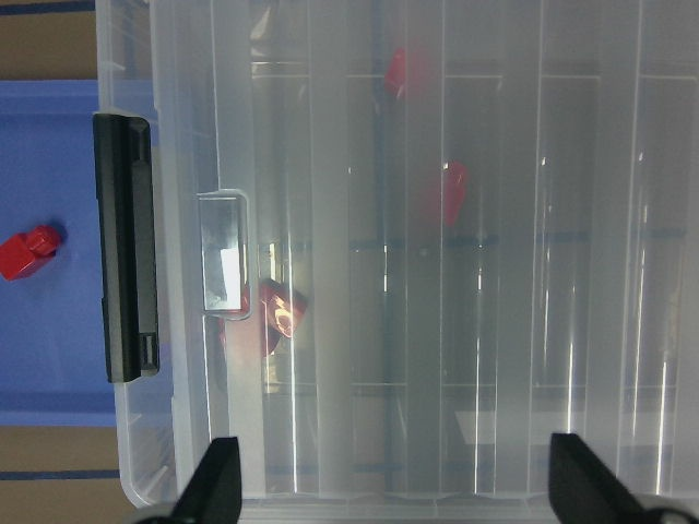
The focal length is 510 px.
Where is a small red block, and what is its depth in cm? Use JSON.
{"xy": [30, 251], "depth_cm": 48.0}
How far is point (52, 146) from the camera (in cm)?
49.6
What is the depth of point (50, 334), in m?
0.518
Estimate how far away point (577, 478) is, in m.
0.127
